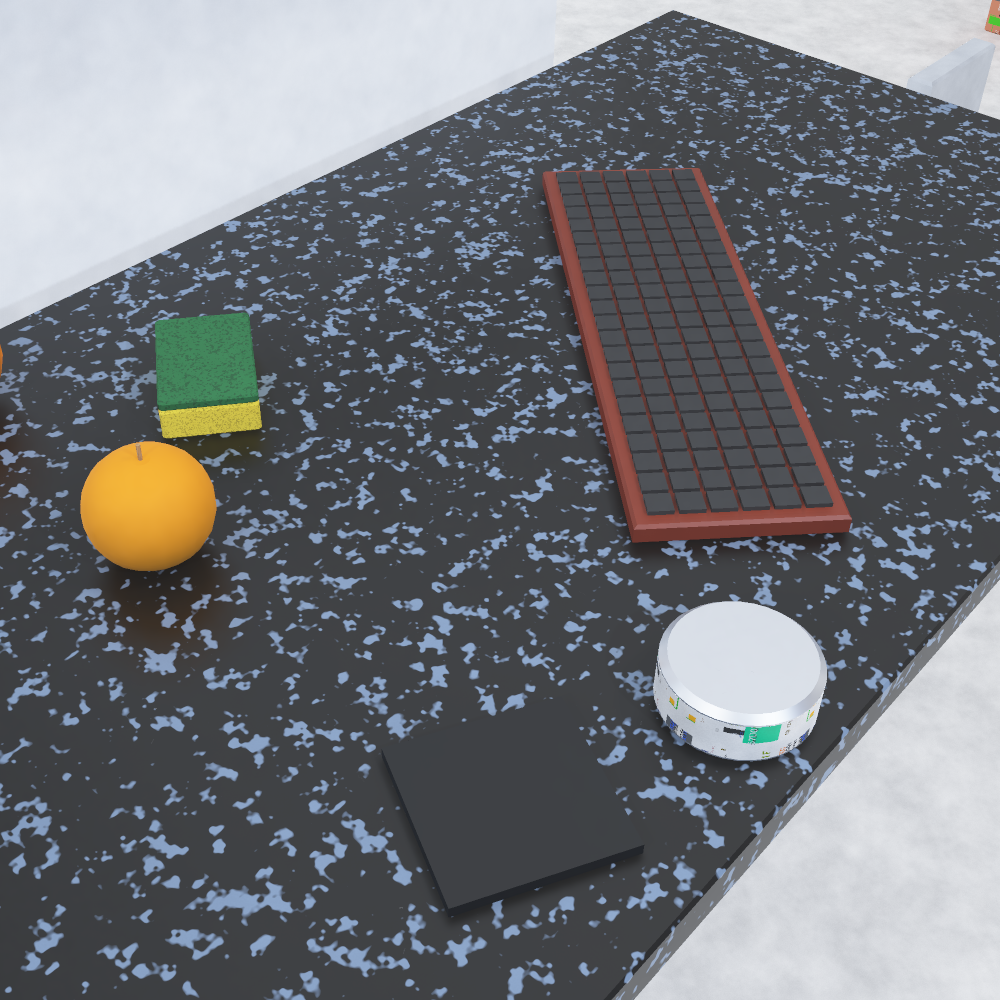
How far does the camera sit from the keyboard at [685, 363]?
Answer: 92.8 centimeters
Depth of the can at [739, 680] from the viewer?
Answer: 69.1 centimeters
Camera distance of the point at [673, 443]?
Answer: 86.2 centimeters
